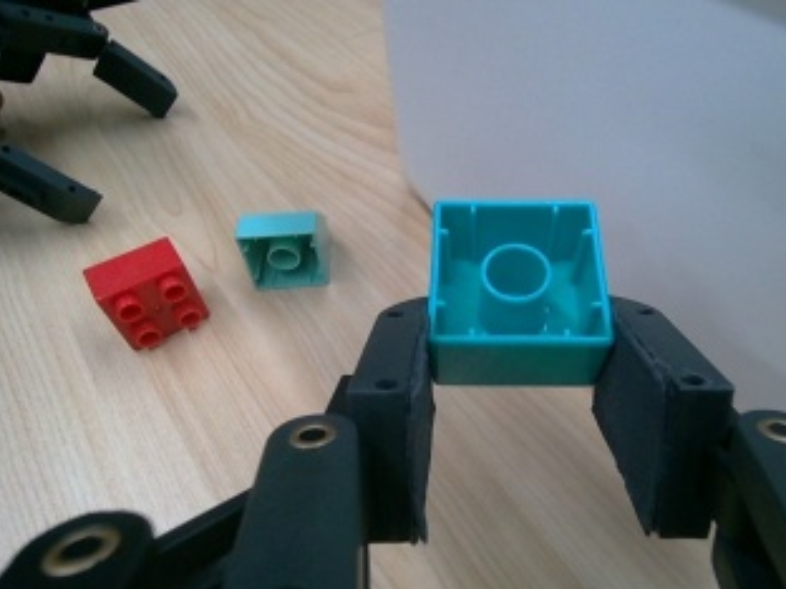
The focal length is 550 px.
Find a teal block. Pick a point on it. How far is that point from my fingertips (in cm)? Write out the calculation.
Where the fingertips would meet: pixel (513, 334), depth ≈ 11.2 cm
Teal block: pixel (517, 305), depth ≈ 9.3 cm
Ahead = object depth − fingertip depth = 9.3 − 11.2 = -1.9 cm
Right of the fingertips ≈ -0.1 cm
Down from the fingertips ≈ -0.6 cm
Distance = √(ahead² + right² + down²) = √((-1.9)² + (-0.1)² + (-0.6)²) = 2.0 cm
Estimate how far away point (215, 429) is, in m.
0.194
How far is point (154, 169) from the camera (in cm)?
29.0
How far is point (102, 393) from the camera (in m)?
0.202
